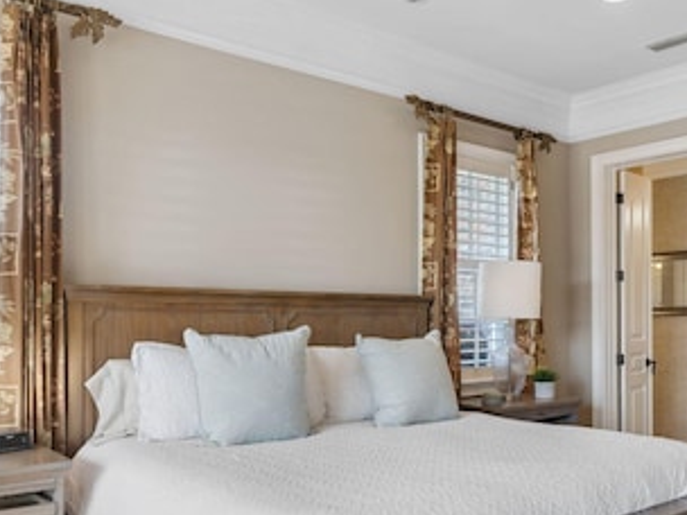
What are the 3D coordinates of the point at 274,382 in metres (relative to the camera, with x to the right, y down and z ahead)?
(-0.28, 0.53, 3.06)

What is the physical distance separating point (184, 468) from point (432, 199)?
8.59 ft

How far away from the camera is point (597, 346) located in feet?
17.4

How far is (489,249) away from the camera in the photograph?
5082mm

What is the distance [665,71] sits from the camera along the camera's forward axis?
4.82m

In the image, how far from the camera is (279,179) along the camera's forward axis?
4.08m

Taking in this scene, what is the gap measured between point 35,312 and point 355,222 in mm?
1833

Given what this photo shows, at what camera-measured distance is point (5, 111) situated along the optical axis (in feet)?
10.7

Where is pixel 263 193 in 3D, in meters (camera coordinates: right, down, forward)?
(-0.41, -0.33, 4.02)

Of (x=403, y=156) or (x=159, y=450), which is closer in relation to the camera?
(x=159, y=450)

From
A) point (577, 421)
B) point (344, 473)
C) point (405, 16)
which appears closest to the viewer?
point (344, 473)

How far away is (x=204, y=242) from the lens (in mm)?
3797

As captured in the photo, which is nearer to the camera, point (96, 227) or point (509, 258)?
point (96, 227)

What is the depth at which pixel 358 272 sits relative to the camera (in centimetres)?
434

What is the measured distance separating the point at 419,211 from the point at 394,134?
0.49m

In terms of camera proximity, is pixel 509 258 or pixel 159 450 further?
pixel 509 258

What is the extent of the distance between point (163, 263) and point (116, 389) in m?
0.70

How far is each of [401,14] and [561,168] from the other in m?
2.04

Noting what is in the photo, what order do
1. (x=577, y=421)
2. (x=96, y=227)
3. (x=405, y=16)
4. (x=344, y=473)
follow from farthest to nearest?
(x=577, y=421)
(x=405, y=16)
(x=96, y=227)
(x=344, y=473)

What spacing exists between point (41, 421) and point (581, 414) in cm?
377

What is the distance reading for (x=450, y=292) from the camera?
459 cm

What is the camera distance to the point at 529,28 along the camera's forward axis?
4261mm

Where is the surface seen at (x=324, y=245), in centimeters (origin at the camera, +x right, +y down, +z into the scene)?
(-9, -6, 422)
